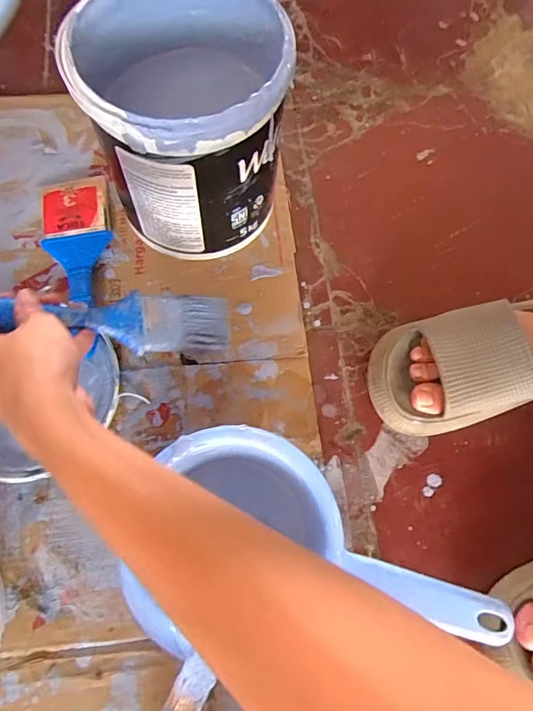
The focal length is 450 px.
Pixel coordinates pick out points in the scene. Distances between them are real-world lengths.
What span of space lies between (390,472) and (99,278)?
1.189 ft

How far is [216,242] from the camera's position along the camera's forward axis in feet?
1.554

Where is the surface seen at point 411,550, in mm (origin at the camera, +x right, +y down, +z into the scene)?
(134, 180, 420)

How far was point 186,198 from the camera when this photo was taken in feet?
1.313

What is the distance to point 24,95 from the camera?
1.788ft

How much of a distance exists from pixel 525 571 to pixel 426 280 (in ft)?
0.991

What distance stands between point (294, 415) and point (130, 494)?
0.914 ft

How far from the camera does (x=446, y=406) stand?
425mm

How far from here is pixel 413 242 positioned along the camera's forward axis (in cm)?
53.2

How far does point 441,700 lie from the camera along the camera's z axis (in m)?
0.134

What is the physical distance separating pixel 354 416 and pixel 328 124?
1.239 feet

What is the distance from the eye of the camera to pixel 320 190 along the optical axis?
0.550 meters

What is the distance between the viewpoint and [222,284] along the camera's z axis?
0.486 metres

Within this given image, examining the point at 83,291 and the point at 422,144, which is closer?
the point at 83,291

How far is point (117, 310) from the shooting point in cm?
34.5

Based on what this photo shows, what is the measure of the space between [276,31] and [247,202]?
0.141 metres

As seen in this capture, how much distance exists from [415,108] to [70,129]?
0.436 m

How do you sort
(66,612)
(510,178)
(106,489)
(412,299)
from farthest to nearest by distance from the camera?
1. (510,178)
2. (412,299)
3. (66,612)
4. (106,489)

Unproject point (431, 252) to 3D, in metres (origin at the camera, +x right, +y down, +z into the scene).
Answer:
(0.189, -0.118, 0.526)

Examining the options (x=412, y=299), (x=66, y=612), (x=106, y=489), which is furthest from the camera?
(x=412, y=299)

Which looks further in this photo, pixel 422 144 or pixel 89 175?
pixel 422 144

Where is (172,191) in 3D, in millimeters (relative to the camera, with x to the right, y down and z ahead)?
(-82, -143, 394)
